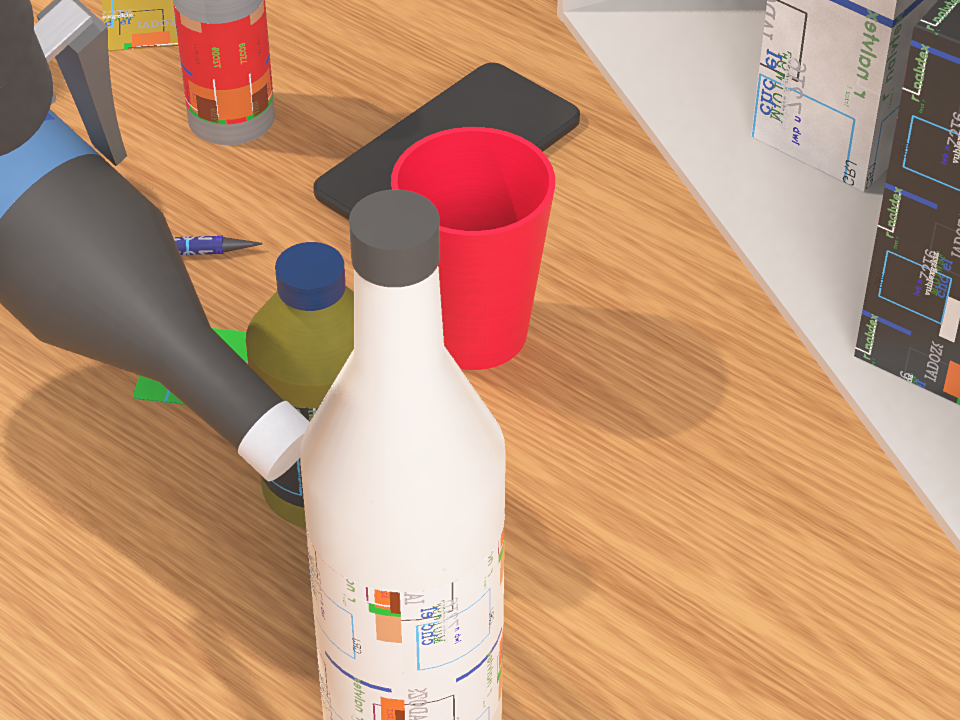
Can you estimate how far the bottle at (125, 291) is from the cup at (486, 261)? 7.8 inches.
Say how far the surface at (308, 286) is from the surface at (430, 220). 8.5 inches.
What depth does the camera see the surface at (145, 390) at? 42.0 inches.
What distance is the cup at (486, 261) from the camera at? 39.8 inches.
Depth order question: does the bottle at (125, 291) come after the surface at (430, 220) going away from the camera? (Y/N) Y.
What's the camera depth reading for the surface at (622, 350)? 42.8 inches.
